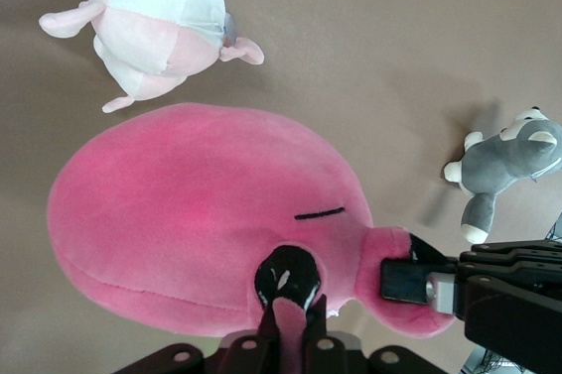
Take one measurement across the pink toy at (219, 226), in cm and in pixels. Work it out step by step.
Real span ≈ 20.2 cm
Opposite edges: (84, 147), (403, 333)
Apparent span = √((403 − 84)² + (333 − 147)²) = 369 px
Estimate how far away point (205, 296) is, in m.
0.179
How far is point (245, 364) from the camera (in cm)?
10.8
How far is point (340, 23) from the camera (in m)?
0.530
